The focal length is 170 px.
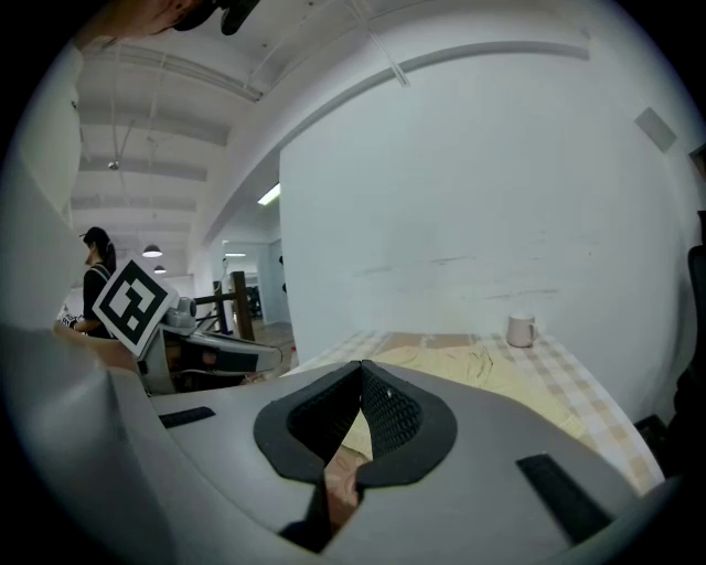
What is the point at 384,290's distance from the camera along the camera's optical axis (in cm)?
71.7

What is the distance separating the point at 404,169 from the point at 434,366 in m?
0.735

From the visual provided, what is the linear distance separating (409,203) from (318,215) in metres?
0.513

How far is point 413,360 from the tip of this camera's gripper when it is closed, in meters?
0.425

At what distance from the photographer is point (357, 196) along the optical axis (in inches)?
29.36

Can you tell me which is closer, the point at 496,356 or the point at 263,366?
the point at 263,366

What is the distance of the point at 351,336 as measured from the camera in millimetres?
737

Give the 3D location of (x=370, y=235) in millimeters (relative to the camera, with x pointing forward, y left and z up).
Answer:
(731, -50, 205)

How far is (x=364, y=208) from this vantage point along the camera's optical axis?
2.403ft

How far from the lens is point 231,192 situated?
155.7 cm

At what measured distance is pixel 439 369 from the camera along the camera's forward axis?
38.2cm

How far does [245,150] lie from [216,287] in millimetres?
2371

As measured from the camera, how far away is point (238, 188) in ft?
4.742

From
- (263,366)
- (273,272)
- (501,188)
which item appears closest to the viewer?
(263,366)

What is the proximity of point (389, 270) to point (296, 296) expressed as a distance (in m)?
0.664

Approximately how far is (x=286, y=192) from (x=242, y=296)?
1435mm

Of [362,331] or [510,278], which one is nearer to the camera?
[510,278]

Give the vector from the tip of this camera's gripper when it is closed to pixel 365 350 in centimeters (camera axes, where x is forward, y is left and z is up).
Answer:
(46.8, -3.2, -19.6)

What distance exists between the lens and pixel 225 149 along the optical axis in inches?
73.42

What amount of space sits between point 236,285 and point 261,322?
11.127ft

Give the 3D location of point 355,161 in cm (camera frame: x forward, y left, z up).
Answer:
(73.3, 1.6, 60.1)

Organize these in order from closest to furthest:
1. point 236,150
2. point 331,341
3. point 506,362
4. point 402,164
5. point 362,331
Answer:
point 506,362
point 402,164
point 362,331
point 331,341
point 236,150

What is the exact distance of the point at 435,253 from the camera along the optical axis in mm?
593

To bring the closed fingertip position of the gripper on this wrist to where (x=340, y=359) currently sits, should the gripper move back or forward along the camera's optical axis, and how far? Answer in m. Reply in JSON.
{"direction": "forward", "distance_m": 0.420}

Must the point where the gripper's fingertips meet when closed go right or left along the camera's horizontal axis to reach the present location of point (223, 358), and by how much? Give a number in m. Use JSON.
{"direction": "left", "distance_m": 0.115}

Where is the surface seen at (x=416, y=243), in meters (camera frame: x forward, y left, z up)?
(0.627, -0.226, 0.149)

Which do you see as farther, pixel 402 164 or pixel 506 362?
pixel 402 164
